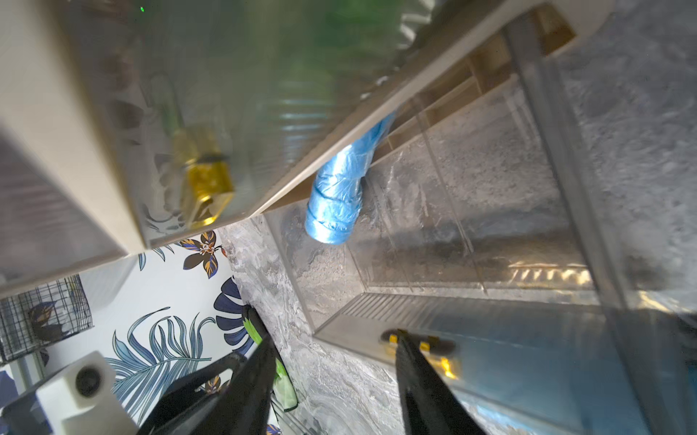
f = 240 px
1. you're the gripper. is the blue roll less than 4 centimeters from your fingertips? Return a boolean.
false
